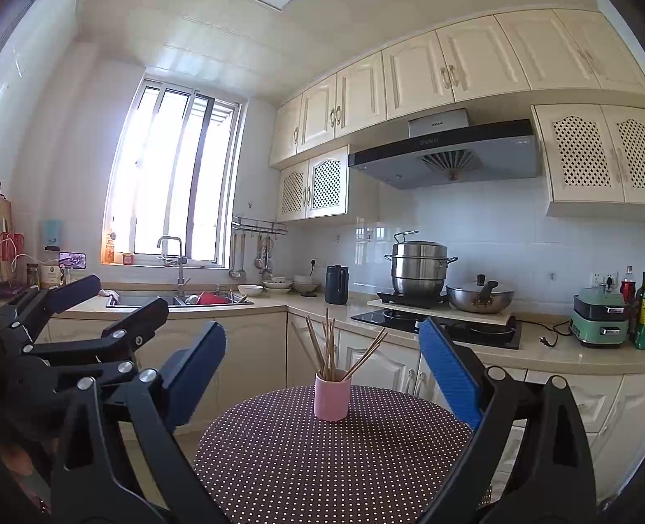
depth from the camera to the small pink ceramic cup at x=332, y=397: 0.50 meters
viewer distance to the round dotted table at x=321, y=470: 0.35 meters
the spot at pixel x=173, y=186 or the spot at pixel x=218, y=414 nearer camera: The spot at pixel x=218, y=414
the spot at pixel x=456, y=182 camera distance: 1.20 meters
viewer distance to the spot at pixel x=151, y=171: 1.41 meters
